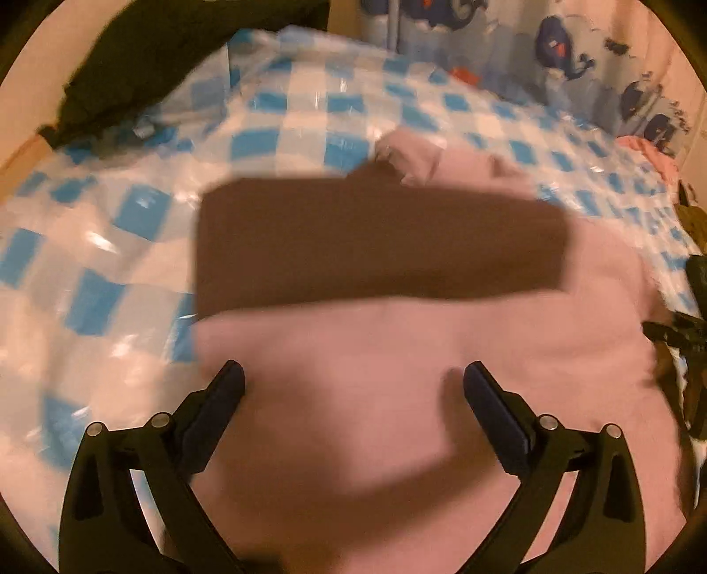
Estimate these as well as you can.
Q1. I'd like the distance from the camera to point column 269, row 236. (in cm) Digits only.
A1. 18.3

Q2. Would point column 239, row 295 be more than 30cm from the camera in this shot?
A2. no

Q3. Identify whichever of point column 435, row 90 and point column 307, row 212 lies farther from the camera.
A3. point column 435, row 90

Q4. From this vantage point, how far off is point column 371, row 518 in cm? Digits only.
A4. 9.7

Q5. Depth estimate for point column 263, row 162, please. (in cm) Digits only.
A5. 27.0

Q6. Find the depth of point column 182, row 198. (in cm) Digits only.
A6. 23.5

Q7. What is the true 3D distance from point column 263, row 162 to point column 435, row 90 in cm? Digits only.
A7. 39.2

